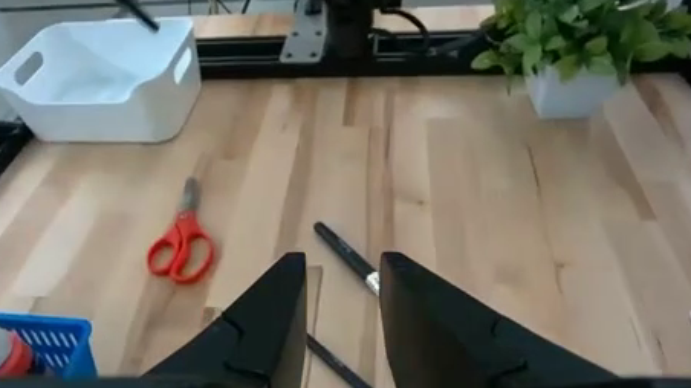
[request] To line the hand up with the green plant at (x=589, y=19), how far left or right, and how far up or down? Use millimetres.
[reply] Right by 232 millimeters; up by 46 millimeters
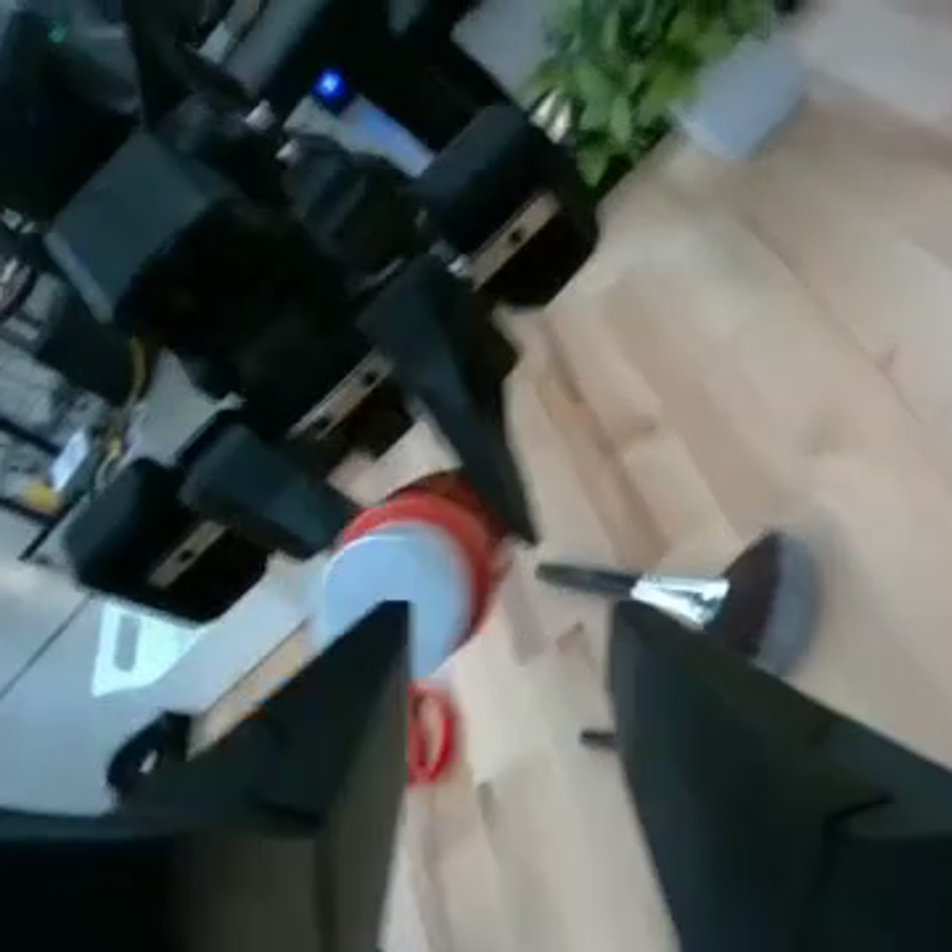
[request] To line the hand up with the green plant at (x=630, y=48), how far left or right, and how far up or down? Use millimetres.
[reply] Right by 85 millimeters; up by 115 millimeters
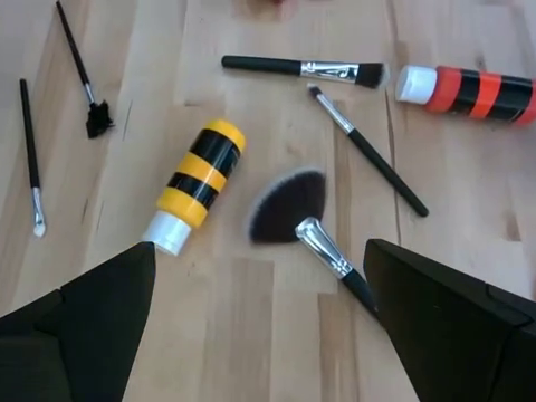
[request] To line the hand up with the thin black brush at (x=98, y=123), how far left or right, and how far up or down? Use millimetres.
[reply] Left by 119 millimeters; up by 10 millimeters
